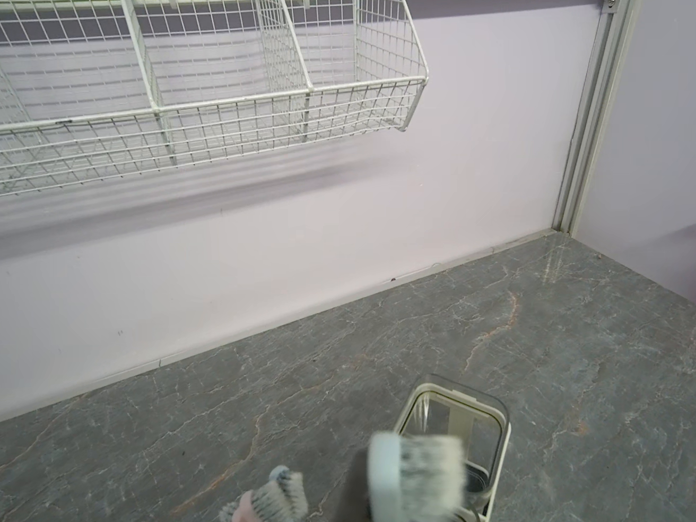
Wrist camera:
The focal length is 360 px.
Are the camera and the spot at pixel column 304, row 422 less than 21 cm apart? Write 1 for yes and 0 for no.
0

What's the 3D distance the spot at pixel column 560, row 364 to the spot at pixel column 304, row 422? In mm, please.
~314 mm.

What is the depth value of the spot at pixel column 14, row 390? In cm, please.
~47.0 cm.

